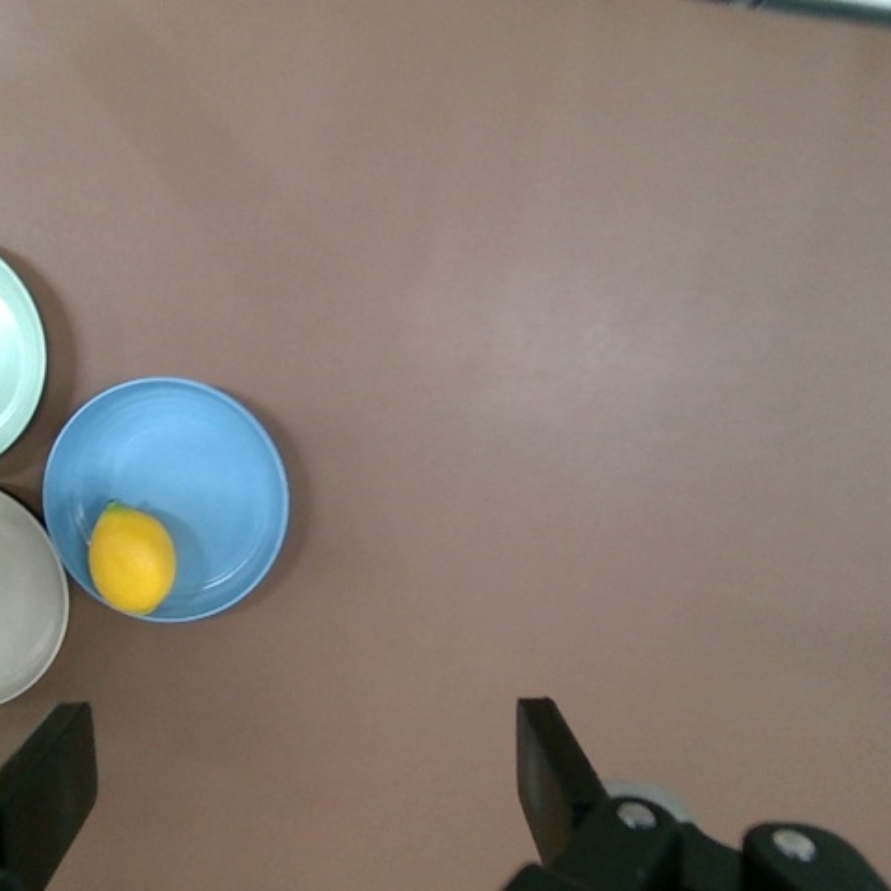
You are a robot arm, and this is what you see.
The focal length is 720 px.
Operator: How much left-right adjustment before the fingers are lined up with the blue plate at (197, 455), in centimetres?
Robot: 11.3 centimetres left.
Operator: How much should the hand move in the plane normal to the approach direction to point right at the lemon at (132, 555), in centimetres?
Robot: 15.2 centimetres left, 6.3 centimetres down.
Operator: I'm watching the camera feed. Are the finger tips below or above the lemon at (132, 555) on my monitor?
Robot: Below.
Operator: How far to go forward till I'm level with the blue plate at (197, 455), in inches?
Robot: 16.7 inches.
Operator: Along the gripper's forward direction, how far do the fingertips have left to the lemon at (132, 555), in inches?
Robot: 14.5 inches.
